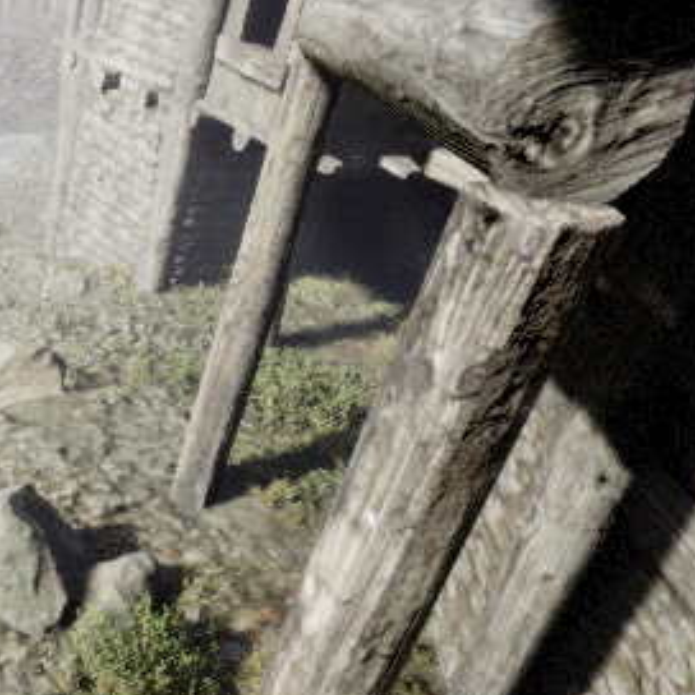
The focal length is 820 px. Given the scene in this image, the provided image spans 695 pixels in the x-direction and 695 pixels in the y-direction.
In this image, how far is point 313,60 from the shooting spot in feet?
18.6

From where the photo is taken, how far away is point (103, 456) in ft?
26.7

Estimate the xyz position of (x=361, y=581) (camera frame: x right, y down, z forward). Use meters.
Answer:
(0.03, 0.72, 2.54)

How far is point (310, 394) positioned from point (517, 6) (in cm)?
772

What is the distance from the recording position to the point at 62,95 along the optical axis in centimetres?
2410

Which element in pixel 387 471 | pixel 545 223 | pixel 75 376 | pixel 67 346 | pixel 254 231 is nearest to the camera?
pixel 545 223

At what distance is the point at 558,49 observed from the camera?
2126 mm

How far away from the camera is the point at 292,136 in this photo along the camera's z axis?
6.37m

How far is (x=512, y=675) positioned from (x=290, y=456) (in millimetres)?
4085

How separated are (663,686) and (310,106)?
14.7 ft

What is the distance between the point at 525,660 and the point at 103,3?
1134 centimetres

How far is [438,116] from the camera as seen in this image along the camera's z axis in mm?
2582

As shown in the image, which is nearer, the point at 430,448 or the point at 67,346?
the point at 430,448

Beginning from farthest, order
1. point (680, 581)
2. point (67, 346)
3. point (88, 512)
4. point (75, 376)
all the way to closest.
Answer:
point (67, 346), point (75, 376), point (88, 512), point (680, 581)

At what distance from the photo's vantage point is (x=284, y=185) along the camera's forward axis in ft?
21.5

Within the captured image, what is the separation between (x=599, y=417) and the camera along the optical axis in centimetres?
485

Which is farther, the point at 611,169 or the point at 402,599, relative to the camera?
the point at 402,599

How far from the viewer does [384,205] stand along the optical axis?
15584 mm

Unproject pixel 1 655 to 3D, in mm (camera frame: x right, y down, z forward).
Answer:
(-2497, 2205, 5630)

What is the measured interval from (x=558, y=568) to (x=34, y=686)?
3.59m

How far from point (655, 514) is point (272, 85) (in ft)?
25.5

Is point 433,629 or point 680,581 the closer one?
point 680,581

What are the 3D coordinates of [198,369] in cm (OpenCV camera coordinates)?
(-196, 27, 1032)
